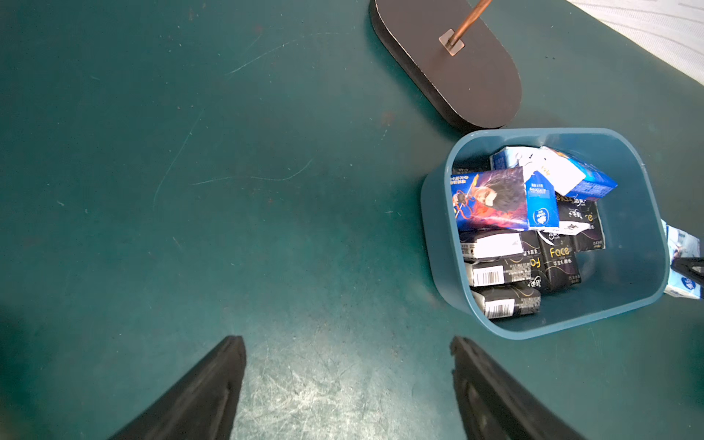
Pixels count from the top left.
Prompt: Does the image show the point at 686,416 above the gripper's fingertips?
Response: no

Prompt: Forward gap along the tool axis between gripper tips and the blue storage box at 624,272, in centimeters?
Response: about 13.7 cm

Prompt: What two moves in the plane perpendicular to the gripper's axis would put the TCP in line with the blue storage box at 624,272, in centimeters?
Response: right by 28.2 cm, down by 7.6 cm

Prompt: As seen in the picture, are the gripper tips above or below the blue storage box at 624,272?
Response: below

